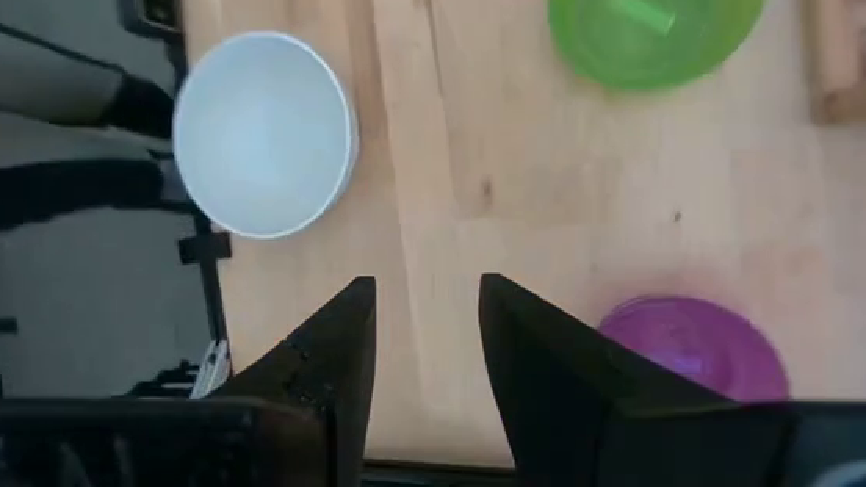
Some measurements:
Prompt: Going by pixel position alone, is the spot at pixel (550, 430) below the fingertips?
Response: Yes.

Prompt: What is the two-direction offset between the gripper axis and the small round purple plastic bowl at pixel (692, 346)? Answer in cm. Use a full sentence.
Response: The sideways and vertical offset from the gripper's axis to the small round purple plastic bowl at pixel (692, 346) is 20.4 cm right and 15.0 cm down.

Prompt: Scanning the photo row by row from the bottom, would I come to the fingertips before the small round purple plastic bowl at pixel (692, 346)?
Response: No.

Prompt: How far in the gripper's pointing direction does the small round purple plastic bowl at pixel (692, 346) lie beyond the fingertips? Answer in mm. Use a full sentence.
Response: Only counting the approach direction, the small round purple plastic bowl at pixel (692, 346) is forward of the fingertip plane by 190 mm.

